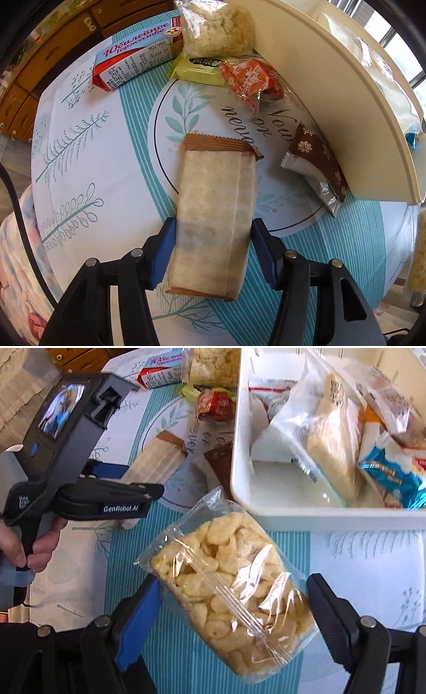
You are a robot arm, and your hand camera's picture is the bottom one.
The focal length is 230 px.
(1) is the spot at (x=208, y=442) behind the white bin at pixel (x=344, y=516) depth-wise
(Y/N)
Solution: Y.
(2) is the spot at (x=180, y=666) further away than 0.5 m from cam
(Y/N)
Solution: N.
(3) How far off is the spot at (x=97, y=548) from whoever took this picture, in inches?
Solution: 10.5
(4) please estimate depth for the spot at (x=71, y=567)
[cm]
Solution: 27.2
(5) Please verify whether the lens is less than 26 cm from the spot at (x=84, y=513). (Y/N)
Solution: Y.
